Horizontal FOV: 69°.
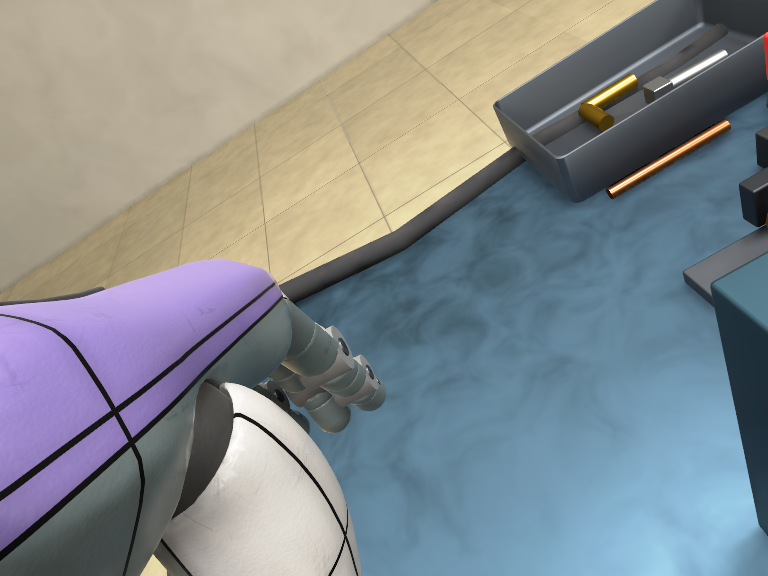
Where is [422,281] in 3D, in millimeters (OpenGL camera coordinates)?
(41, 7, -594)

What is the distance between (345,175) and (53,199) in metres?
2.691

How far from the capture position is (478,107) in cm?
267.1

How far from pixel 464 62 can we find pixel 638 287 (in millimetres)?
2934

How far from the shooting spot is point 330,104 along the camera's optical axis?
3710 millimetres

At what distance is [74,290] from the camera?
376.9 centimetres

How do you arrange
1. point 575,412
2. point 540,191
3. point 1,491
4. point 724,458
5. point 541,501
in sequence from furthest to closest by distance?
point 540,191
point 575,412
point 541,501
point 724,458
point 1,491

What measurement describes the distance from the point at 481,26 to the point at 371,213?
159.7cm

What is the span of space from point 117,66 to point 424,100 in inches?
89.10

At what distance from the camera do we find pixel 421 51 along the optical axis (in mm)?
3531

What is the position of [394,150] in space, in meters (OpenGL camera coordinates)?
(0.053, 0.692, -2.807)

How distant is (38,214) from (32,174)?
0.331 m

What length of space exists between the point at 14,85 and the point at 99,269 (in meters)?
1.360

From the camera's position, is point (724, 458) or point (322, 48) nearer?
point (724, 458)

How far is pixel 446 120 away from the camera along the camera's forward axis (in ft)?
9.006

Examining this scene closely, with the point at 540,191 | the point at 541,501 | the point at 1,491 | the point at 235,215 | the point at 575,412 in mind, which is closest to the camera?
the point at 1,491

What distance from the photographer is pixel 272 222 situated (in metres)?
2.951

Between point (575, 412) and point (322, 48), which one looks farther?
point (322, 48)

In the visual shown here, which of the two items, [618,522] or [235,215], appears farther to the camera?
[235,215]

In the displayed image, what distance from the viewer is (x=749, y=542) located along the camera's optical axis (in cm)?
30.6

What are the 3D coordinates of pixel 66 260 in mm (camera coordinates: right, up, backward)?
(-2454, 213, -4310)

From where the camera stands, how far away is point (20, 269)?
4.513 metres

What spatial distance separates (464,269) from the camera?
574mm
